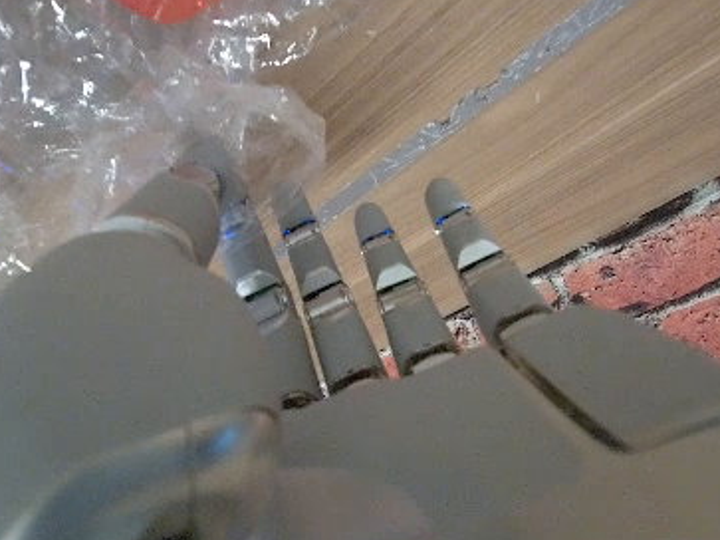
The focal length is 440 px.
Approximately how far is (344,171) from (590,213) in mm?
247

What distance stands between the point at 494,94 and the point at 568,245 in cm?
23.5

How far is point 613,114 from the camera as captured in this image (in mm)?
301

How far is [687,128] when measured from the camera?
0.340m

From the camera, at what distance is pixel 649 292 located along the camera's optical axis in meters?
0.424

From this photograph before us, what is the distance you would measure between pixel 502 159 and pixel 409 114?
0.090 meters

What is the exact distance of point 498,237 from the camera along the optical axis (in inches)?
15.45

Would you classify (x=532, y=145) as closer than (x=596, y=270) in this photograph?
Yes

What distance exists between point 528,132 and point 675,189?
0.205 metres

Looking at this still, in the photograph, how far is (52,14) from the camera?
0.139 meters

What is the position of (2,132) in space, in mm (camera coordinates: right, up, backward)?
(-140, 50, -160)

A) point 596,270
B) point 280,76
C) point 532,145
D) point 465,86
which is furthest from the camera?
point 596,270

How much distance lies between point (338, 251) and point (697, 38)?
23.6 centimetres

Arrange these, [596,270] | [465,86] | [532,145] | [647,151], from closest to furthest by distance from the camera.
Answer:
[465,86] → [532,145] → [647,151] → [596,270]

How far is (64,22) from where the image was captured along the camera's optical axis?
0.141 m

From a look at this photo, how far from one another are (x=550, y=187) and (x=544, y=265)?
0.133 m

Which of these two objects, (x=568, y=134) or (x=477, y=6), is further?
(x=568, y=134)

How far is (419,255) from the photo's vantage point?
0.375 metres

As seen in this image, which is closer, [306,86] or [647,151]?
[306,86]

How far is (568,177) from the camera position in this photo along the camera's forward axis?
346 millimetres

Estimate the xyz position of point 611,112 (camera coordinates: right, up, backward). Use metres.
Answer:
(0.155, 0.090, -0.298)

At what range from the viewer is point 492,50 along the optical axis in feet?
0.750

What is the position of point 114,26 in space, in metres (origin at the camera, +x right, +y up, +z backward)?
(-0.085, 0.077, -0.146)
